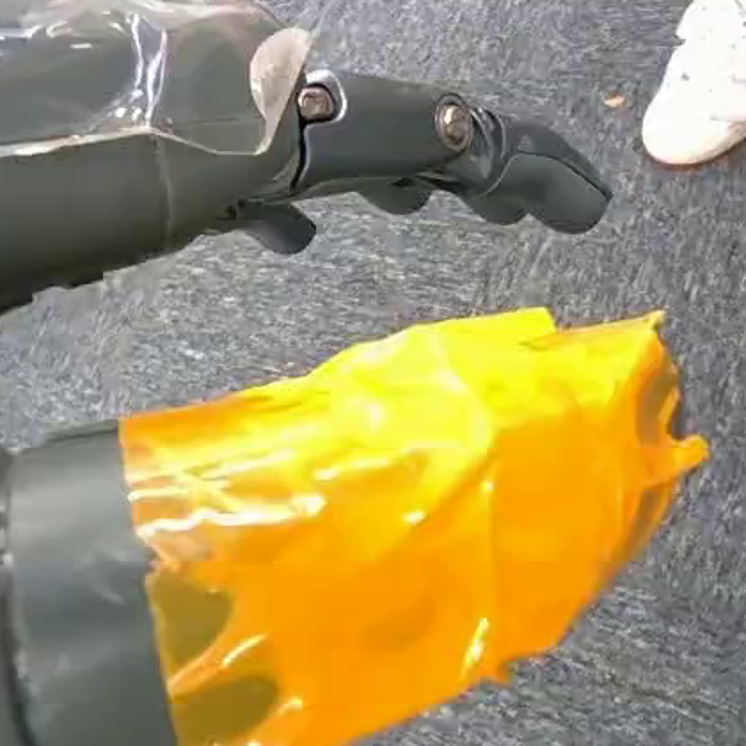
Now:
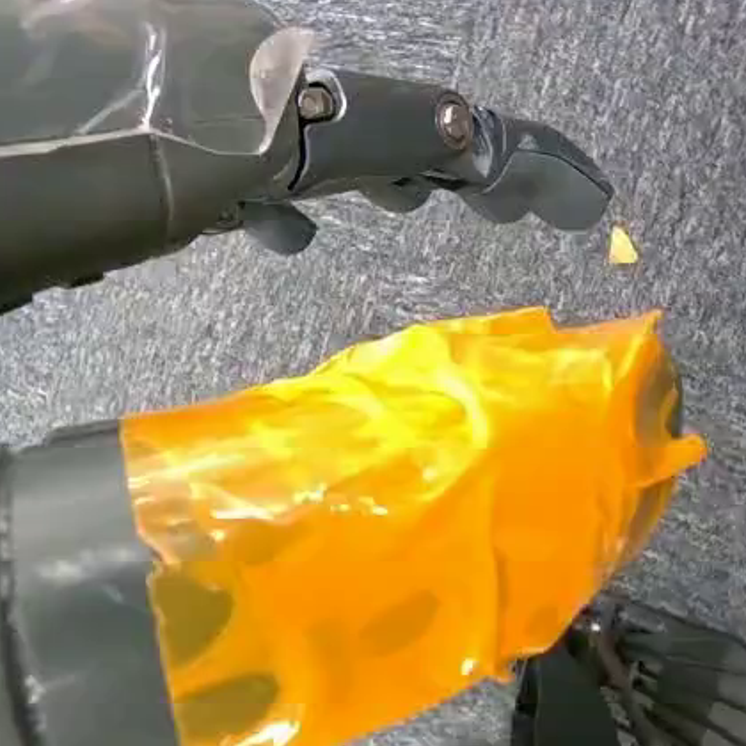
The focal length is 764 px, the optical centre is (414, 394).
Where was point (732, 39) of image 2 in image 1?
[735, 300]
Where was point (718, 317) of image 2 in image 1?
[736, 561]
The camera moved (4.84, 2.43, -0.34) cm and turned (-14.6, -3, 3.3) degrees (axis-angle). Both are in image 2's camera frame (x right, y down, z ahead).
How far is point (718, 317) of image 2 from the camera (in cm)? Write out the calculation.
In image 1: (736, 561)
Lens distortion: small
With the camera's turn undone = (736, 561) rotated by (14.6, 3, -3.3) degrees = (781, 345)
Disparity in x = 781 - 718 = 63 px
Pixels from centre = 781 - 414 = 367 px
Depth = (focal length * move right - pixels from centre * move ahead) / disparity = (764 * 4.84 - 367 * (-0.34)) / 63 = (3697.76 - (-124.78)) / 63 = 3822.54 / 63 = 60.7 cm
